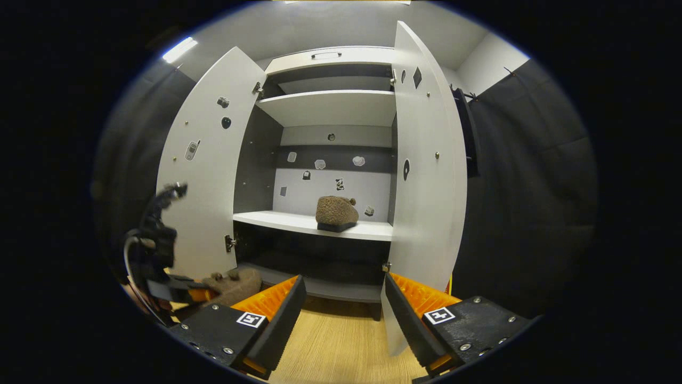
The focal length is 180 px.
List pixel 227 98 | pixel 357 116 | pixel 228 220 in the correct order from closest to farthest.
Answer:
pixel 227 98, pixel 228 220, pixel 357 116

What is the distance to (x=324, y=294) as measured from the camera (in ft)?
1.309

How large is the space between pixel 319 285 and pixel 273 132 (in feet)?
2.296

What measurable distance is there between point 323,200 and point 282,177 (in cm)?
40.6

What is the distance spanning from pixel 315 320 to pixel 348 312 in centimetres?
11.6

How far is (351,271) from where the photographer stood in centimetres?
55.5

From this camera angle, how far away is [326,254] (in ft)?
2.197

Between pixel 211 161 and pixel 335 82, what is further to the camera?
pixel 335 82

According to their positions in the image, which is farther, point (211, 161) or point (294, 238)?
point (294, 238)

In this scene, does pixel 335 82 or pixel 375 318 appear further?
pixel 335 82

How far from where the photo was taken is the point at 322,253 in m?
0.672

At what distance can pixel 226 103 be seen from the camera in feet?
1.105

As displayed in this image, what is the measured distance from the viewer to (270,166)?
0.690 meters

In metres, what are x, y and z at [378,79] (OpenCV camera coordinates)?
(0.145, -0.527, 0.516)

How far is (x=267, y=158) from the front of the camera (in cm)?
65.2

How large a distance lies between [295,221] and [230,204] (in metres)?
0.228

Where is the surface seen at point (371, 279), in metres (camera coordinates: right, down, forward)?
(0.097, 0.312, 0.495)

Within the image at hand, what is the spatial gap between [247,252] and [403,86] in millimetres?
789

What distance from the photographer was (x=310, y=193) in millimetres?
731

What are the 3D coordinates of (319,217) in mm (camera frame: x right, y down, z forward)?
(-56, 62, 421)

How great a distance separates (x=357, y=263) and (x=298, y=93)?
901mm

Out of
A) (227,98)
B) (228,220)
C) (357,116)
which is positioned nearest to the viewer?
(227,98)

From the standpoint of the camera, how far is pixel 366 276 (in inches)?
20.31
